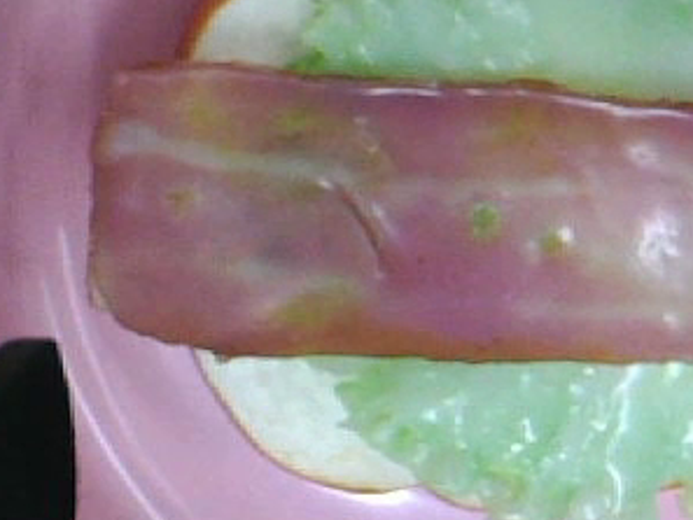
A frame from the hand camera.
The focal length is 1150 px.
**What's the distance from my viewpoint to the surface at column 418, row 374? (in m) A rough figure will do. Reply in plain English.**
The surface at column 418, row 374 appears at a camera distance of 0.19 metres.

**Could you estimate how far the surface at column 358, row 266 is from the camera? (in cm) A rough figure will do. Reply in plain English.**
Looking through the camera, the surface at column 358, row 266 is about 18 centimetres away.

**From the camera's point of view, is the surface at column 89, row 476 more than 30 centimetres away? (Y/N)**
N.

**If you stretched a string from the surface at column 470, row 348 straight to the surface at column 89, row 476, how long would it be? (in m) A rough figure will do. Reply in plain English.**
The segment joining the surface at column 470, row 348 and the surface at column 89, row 476 has a length of 0.07 metres.

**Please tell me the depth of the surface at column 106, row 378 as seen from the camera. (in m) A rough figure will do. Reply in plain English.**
Looking through the camera, the surface at column 106, row 378 is about 0.20 metres away.

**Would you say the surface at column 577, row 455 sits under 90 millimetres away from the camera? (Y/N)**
N.

